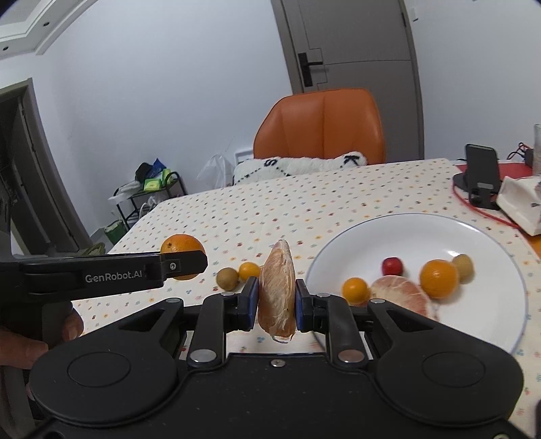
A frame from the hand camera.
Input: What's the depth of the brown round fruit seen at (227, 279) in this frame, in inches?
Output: 10.8 inches
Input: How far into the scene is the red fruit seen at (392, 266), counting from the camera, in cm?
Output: 22.3 centimetres
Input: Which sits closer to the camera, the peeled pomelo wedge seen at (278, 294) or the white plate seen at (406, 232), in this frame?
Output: The peeled pomelo wedge
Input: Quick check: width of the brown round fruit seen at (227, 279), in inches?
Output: 1.1 inches
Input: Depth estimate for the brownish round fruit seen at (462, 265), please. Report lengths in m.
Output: 0.193 metres
